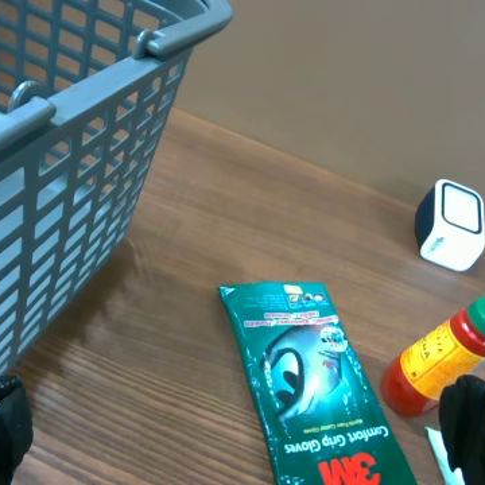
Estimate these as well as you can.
<question>Work out how far the gripper fingertips are from the teal packet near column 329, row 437. I need it in cm. Tell me briefly.</question>
<answer>Close to 34.7 centimetres.</answer>
